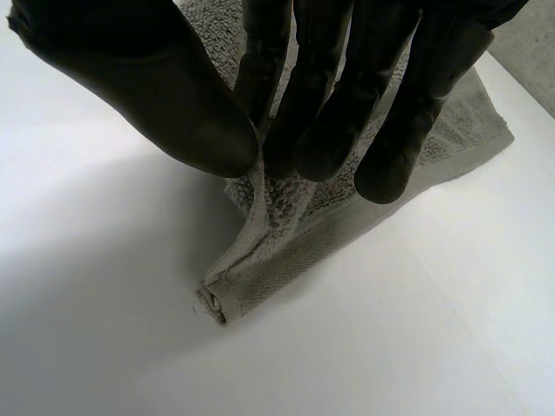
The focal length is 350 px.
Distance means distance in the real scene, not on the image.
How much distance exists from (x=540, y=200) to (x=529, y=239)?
90mm

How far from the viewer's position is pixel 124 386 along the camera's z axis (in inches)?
4.95

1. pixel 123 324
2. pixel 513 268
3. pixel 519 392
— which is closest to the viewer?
pixel 123 324

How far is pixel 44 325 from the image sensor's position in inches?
4.97

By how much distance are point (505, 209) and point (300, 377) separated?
9.33 inches

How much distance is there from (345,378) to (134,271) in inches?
4.03

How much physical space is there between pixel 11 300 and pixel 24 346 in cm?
1.8

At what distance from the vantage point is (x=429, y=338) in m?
0.175

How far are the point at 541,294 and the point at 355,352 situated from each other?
16.8 centimetres

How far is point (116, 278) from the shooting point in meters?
0.142

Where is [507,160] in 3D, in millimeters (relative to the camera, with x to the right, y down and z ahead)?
(240, -50, 359)

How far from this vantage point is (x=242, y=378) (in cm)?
13.8

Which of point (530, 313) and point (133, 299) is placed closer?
point (133, 299)

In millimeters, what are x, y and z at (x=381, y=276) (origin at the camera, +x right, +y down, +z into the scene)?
(55, 36, 182)

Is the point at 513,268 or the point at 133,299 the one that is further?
the point at 513,268

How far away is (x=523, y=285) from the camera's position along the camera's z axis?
234 millimetres

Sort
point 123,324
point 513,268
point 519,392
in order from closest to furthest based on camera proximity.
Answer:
point 123,324 → point 519,392 → point 513,268

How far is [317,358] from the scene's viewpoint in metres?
0.151

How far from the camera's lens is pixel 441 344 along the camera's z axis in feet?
0.578

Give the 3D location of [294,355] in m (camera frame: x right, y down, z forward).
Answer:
(0.007, 0.064, 0.149)

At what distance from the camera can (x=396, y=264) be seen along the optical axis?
0.190 meters

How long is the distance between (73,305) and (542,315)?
27.2 cm
